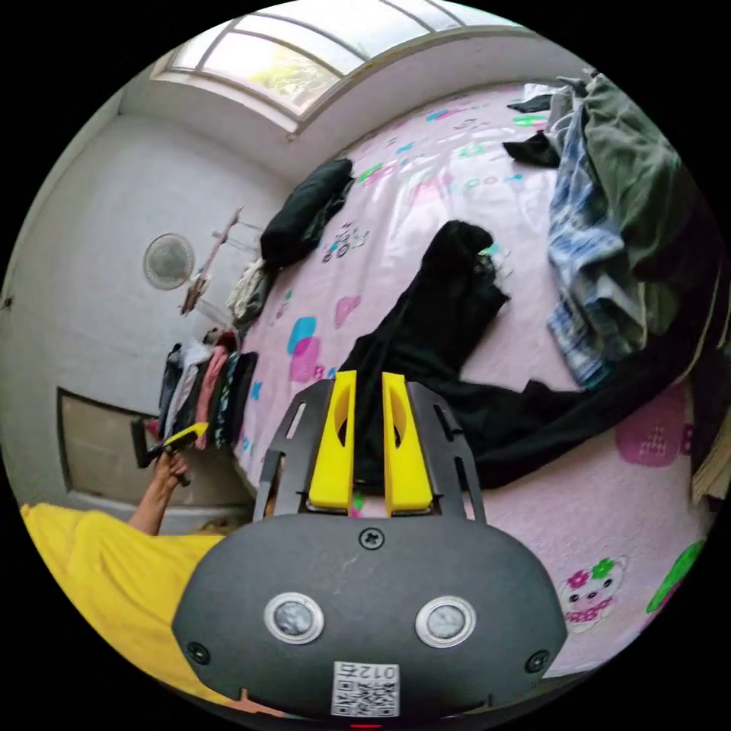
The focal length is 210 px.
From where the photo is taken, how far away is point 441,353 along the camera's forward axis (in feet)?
0.77

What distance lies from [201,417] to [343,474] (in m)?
0.69

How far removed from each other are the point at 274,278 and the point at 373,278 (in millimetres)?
637

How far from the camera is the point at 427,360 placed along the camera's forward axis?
23.5cm

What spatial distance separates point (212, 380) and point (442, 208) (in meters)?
0.73

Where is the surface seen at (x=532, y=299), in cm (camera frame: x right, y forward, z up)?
(19.6, 19.5, 8.3)

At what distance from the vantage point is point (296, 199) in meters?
0.58

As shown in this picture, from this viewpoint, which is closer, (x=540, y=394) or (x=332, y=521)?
(x=332, y=521)

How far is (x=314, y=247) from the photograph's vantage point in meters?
0.63

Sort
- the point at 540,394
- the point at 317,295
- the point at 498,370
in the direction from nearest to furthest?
the point at 540,394 < the point at 498,370 < the point at 317,295

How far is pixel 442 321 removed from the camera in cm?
23.2

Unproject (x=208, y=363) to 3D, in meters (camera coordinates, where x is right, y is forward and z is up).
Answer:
(-0.473, 0.545, 0.024)

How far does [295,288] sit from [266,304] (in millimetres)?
259

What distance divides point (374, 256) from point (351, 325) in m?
0.16

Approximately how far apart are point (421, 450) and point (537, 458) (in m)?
0.17

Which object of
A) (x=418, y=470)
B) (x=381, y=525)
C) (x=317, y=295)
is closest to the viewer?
(x=381, y=525)

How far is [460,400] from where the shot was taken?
210mm

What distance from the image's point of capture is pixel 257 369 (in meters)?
0.65

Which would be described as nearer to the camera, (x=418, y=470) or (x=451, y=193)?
(x=418, y=470)

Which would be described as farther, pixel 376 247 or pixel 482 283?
pixel 376 247

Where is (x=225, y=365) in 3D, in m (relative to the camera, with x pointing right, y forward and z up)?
(-0.433, 0.585, 0.020)

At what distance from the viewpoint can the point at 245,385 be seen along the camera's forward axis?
63.7 cm

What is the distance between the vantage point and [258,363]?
2.157 feet
